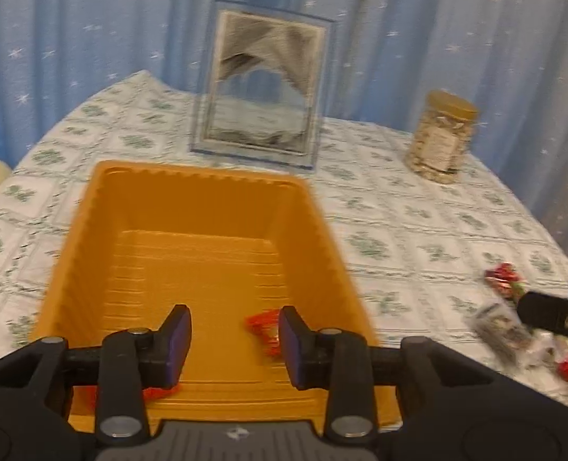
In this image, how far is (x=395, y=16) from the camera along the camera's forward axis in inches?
29.86

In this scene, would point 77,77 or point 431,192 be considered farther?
point 77,77

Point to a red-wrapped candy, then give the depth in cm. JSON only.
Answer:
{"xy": [263, 331], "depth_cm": 30.3}

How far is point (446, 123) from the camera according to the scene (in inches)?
23.50

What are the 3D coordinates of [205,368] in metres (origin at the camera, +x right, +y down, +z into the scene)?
(-0.056, 0.102, 0.275)

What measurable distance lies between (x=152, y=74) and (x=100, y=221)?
554mm

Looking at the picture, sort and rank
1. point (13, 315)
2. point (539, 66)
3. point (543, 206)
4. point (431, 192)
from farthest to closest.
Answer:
point (543, 206)
point (539, 66)
point (431, 192)
point (13, 315)

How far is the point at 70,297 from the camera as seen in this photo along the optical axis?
0.751 feet

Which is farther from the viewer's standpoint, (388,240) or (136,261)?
(388,240)

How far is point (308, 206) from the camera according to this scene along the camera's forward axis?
0.37 metres

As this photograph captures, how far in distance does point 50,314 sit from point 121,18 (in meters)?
0.71

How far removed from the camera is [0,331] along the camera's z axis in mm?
239

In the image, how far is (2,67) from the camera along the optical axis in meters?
0.67

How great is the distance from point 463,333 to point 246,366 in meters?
0.23

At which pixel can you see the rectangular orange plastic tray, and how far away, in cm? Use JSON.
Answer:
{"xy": [194, 206], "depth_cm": 38.1}

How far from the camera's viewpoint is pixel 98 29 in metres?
0.68

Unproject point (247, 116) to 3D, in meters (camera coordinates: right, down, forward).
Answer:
(-0.048, -0.154, 0.514)

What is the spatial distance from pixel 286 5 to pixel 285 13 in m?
0.31

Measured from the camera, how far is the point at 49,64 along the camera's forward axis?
2.337 feet
